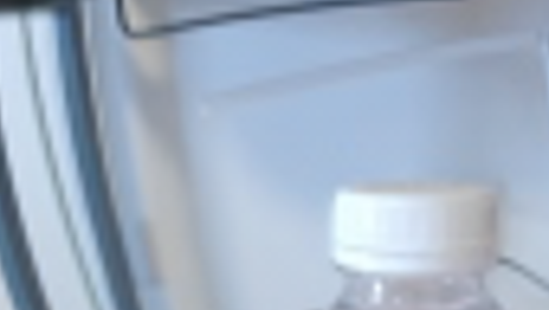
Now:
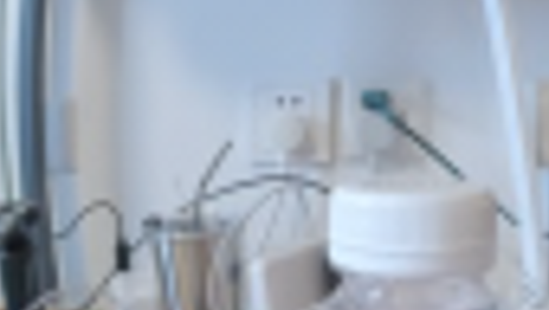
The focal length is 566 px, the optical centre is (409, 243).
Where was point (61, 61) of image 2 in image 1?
[127, 183]
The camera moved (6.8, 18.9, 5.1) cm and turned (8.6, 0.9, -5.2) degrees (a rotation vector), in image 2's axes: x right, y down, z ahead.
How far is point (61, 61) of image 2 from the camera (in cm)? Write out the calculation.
Same point in image 1: (127, 183)
Lens distortion: too large to triangulate
Depth by eye: about 50.5 cm
